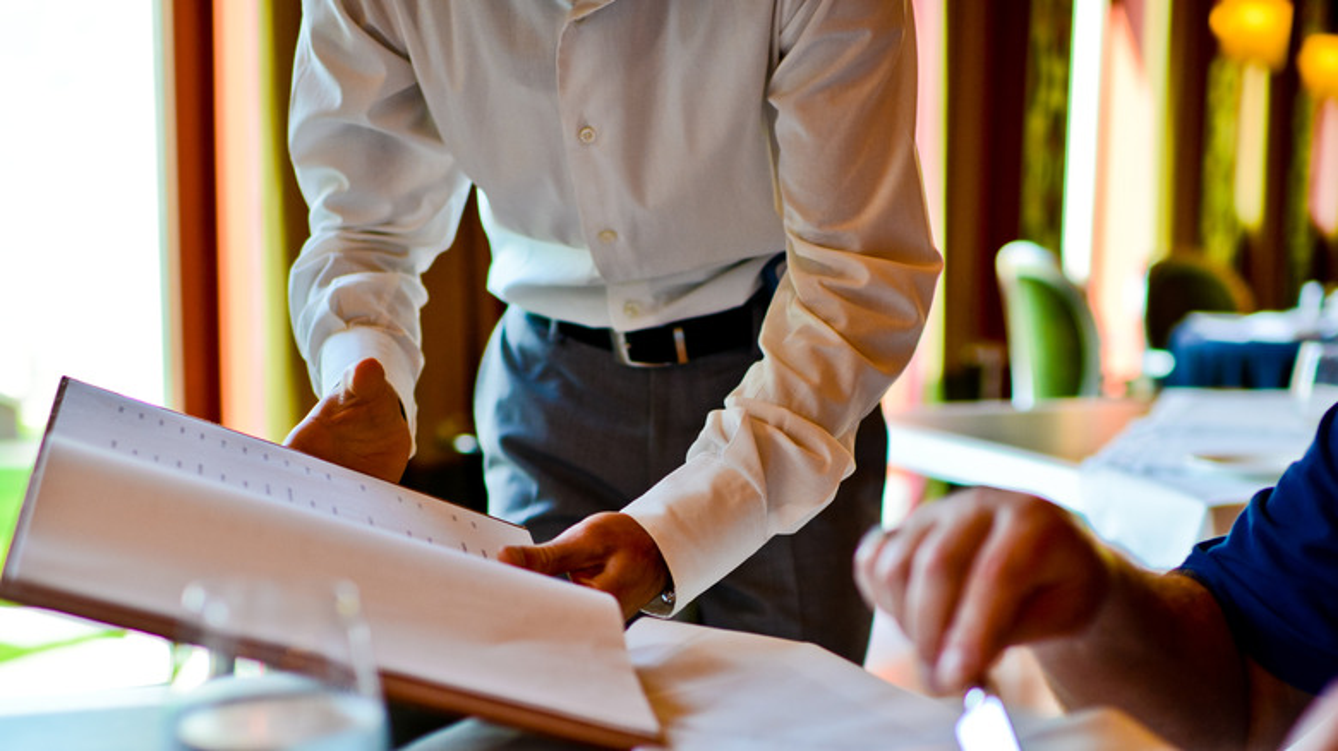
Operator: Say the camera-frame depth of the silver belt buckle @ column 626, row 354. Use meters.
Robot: Approximately 1.62 meters.
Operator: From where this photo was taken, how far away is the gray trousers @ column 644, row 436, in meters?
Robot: Approximately 1.63 meters.
